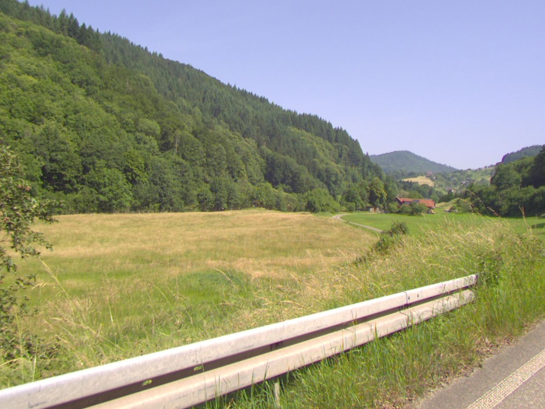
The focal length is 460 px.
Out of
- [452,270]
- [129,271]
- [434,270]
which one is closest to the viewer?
[452,270]

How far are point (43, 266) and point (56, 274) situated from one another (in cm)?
349

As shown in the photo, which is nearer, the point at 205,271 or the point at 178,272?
the point at 178,272

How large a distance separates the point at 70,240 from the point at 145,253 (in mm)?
17596

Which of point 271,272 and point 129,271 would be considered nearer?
point 129,271

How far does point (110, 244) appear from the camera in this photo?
198 feet

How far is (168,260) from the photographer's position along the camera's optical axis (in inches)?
1937

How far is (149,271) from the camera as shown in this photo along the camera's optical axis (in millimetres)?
43247

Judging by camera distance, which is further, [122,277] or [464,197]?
[122,277]

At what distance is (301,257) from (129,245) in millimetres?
23224

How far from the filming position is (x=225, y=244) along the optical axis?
63.4 m

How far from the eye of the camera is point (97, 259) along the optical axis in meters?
45.3

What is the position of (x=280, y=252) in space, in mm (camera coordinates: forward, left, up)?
(64903, -1012, -6502)

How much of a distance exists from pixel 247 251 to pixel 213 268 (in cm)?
1429

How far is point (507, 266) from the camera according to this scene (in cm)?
695

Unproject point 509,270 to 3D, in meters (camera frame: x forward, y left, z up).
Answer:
(6.77, -3.19, -0.86)

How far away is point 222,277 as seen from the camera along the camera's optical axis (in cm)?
4214

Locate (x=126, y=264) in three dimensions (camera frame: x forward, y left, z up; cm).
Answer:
(4433, 1462, -587)

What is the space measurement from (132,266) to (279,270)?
590 inches

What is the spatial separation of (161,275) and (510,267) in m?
37.8

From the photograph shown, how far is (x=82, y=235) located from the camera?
69089 mm

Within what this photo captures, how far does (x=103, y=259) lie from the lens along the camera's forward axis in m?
45.5

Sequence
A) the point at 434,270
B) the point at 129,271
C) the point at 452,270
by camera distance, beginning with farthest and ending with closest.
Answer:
1. the point at 129,271
2. the point at 434,270
3. the point at 452,270
